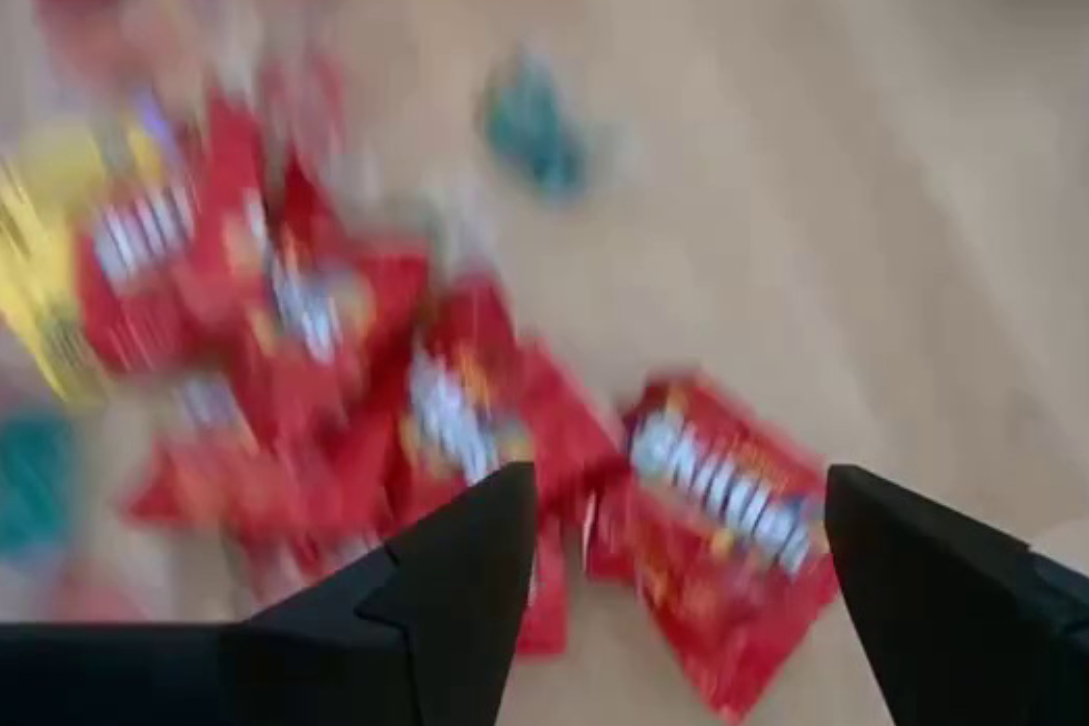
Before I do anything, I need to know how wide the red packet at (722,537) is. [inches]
2.4
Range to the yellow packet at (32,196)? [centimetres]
20.9
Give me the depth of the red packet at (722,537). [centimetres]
17.7
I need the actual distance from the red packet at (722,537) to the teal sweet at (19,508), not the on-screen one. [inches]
8.0
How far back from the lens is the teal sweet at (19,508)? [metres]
0.194
